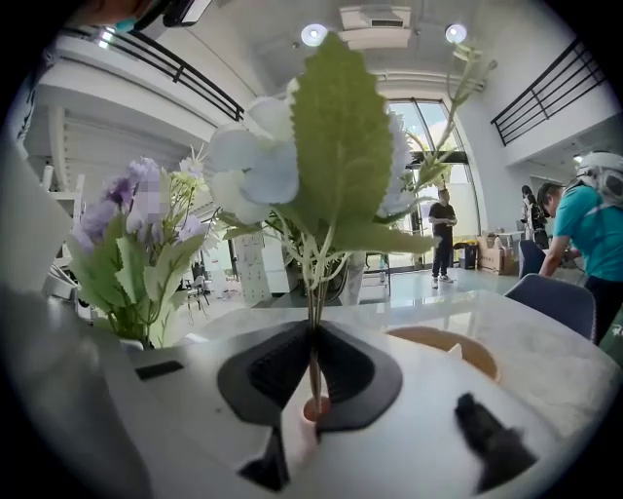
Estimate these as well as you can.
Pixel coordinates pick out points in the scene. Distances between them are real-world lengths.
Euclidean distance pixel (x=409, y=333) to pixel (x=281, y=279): 3.1 m
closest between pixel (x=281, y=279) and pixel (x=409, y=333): Pixel (x=409, y=333)
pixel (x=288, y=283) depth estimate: 3.1 m
